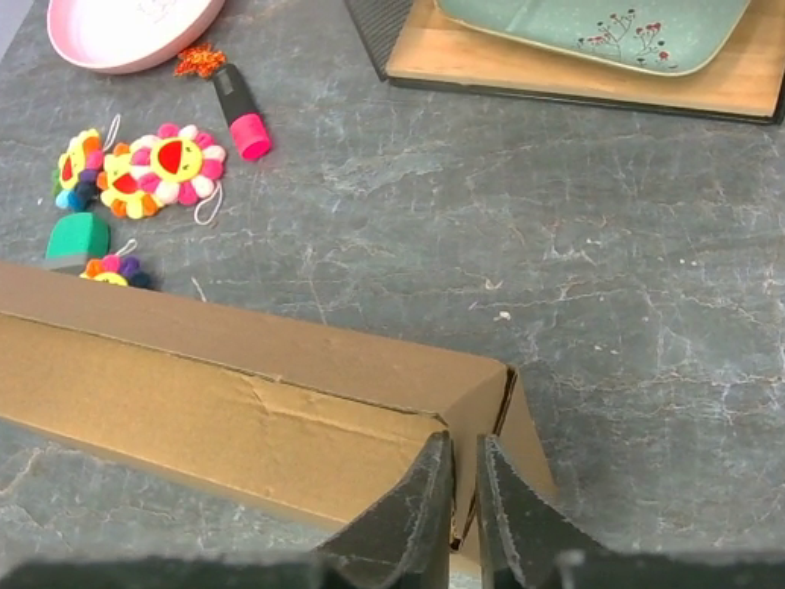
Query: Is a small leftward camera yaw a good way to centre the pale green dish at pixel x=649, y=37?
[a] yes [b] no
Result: b
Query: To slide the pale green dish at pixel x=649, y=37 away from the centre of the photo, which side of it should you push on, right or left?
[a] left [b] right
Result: a
